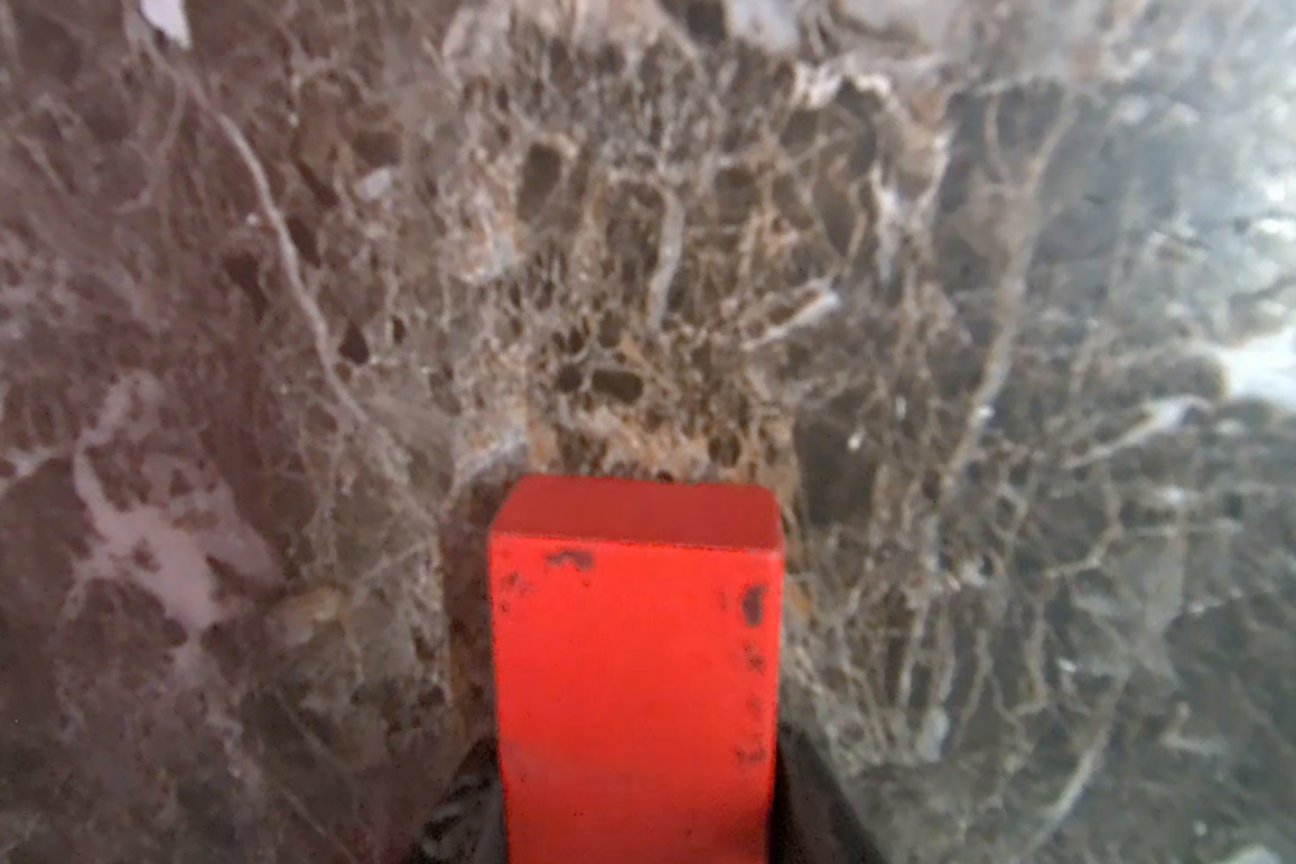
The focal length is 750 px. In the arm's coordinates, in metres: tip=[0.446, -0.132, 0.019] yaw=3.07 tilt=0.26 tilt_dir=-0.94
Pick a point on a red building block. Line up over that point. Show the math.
Red building block: pixel (636, 686)
Spot straight below the gripper: (638, 776)
Offset right in the picture ≈ 0.001 m
Offset up in the picture ≈ 0.022 m
Picture right, in the arm's axes = (cos(yaw), sin(yaw)) = (cos(3.07), sin(3.07)) = (-0.997, 0.072)
Picture up, in the arm's axes = (-sin(yaw), cos(yaw)) = (-0.072, -0.997)
Move = offset right × picture right + offset up × picture up = 0.001 × (-0.997, 0.072) + 0.022 × (-0.072, -0.997) = (-0.003, -0.022) m
Target = tip + move = (0.446, -0.132) + (-0.003, -0.022) = (0.443, -0.154) m
Distance to move = √((-0.003)² + (-0.022)²) = 0.022 m
Lined up already (within 0.02 m)? 0.022 ≥ 0.02, so no
